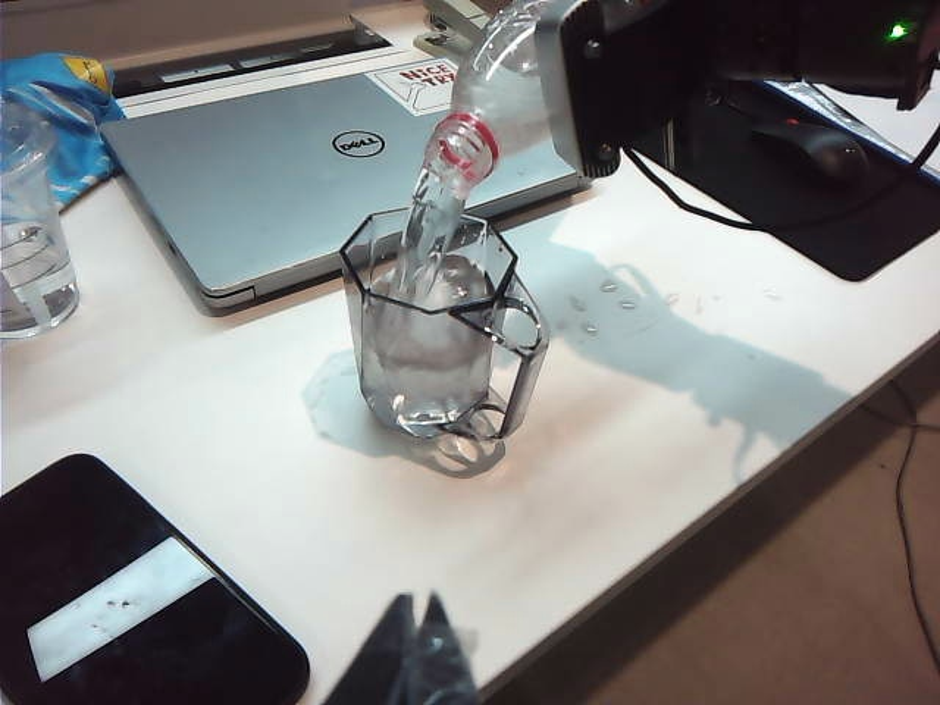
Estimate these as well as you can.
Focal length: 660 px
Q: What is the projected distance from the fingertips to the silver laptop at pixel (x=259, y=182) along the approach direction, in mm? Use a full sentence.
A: The fingertips would come level with the silver laptop at pixel (x=259, y=182) after a forward move of 409 mm.
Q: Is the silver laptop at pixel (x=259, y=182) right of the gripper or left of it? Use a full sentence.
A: Relative to the gripper, the silver laptop at pixel (x=259, y=182) is on the left.
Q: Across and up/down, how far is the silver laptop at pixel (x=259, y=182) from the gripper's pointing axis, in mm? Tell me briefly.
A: You'd move 154 mm left and 44 mm down.
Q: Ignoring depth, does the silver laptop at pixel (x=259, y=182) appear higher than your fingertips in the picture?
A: Yes.
